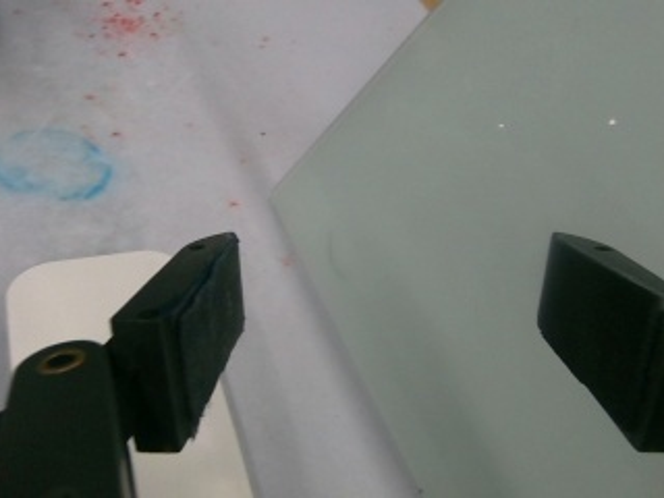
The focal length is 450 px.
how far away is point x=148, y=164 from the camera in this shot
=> 0.246 m.
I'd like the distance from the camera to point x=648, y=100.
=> 0.144 m.
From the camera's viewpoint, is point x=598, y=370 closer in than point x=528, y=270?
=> Yes.
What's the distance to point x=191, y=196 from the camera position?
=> 0.245 m.
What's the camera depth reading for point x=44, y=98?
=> 0.246 m.
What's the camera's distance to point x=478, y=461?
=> 0.179 m.
